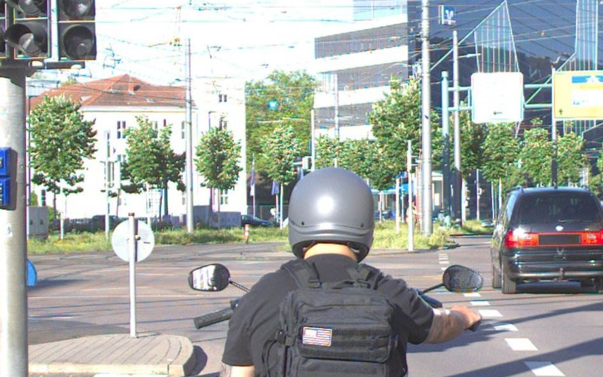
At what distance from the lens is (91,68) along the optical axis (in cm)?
1500

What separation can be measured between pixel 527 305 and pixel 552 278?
3779 millimetres

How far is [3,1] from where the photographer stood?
1489 centimetres

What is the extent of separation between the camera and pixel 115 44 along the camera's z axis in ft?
49.2

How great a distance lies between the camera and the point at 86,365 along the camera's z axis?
18246mm

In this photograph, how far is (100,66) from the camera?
1514cm

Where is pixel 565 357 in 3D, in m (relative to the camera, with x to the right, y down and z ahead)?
(2.49, 1.59, 20.45)

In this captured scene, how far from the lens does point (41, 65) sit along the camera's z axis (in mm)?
15061

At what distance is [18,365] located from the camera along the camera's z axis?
18.3m

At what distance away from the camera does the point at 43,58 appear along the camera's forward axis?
587 inches

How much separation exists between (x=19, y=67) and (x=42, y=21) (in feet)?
1.26

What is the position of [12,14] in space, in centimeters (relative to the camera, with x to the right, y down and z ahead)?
(-196, -118, 1490)

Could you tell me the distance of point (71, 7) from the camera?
14.9m

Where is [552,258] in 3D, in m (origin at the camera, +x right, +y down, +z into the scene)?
(3.85, 1.06, 33.13)
